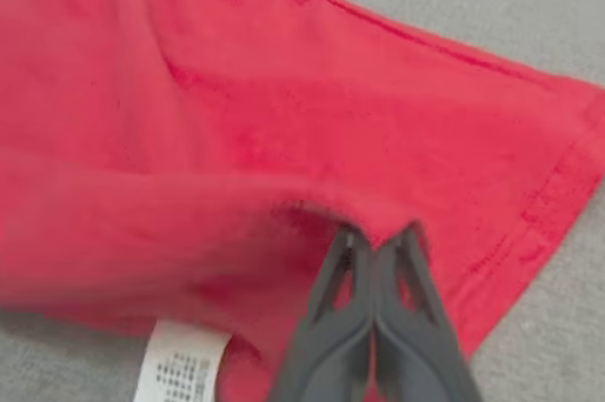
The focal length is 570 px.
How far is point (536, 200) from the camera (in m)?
0.214
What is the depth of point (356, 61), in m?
0.264
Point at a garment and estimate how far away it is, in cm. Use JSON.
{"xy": [81, 122], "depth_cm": 24.0}
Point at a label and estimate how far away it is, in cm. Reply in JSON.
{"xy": [186, 348], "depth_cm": 16.4}
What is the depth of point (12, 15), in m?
0.293
